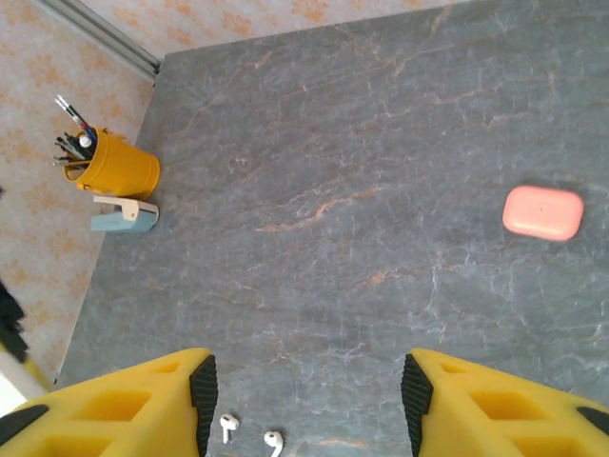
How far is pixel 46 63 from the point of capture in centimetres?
64.6

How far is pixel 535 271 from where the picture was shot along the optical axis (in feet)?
1.10

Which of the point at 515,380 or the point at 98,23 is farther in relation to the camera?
the point at 98,23

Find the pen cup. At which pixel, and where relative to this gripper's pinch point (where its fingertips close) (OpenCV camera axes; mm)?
(114, 167), offset (-308, -128, 494)

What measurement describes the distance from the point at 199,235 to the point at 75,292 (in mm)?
367

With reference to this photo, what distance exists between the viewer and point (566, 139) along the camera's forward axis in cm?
34.9

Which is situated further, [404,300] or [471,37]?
[471,37]

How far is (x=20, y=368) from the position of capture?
0.20 m

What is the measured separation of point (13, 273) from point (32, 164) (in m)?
0.20

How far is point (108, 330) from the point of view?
0.62m

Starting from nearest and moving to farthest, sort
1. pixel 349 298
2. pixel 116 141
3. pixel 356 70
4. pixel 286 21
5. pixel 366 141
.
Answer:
pixel 349 298, pixel 366 141, pixel 356 70, pixel 286 21, pixel 116 141

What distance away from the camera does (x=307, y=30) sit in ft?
1.83

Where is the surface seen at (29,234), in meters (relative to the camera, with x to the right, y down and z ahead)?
(-0.499, 0.017, 0.661)

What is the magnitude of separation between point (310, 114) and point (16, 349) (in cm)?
41.5

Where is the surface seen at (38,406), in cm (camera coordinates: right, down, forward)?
(-4.6, 3.1, 6.3)

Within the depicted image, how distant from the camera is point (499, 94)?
15.39 inches

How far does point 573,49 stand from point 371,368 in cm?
37.9

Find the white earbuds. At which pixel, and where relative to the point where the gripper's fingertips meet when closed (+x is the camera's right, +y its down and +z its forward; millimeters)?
[226, 426], offset (-98, 206, 351)

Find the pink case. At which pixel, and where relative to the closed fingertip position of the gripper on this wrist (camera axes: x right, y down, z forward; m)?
(542, 212), offset (0.207, -0.046, 0.234)

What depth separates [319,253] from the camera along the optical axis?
454 millimetres
